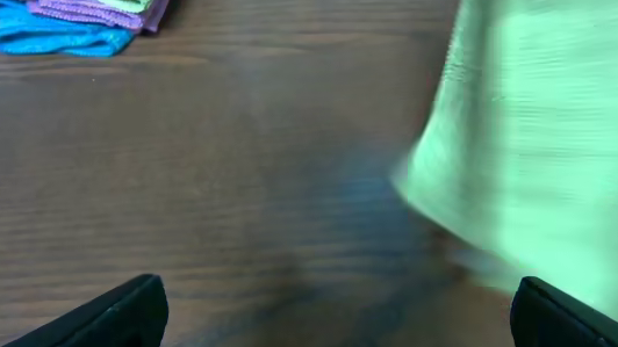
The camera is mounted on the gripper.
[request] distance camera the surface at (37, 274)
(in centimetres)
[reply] 20.6 centimetres.
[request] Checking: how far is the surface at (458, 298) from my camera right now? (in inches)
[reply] 7.2 inches.
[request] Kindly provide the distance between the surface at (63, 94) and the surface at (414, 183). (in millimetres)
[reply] 251 millimetres.
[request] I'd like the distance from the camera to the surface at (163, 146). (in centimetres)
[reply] 24.6 centimetres.
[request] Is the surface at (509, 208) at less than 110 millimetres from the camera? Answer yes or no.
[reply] No.
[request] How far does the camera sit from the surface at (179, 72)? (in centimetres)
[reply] 28.3 centimetres.
